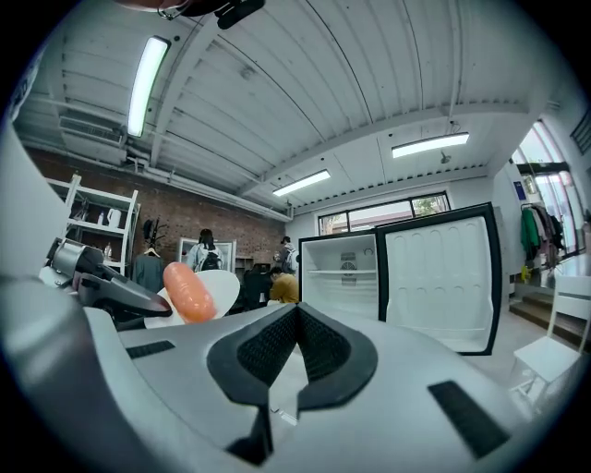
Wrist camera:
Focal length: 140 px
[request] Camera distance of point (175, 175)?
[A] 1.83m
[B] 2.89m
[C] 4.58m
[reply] A
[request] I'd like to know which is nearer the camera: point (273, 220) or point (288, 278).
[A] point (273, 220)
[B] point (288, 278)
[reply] B
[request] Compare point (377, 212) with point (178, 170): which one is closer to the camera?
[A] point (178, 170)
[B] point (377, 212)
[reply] A
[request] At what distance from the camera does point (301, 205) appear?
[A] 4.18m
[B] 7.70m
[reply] A
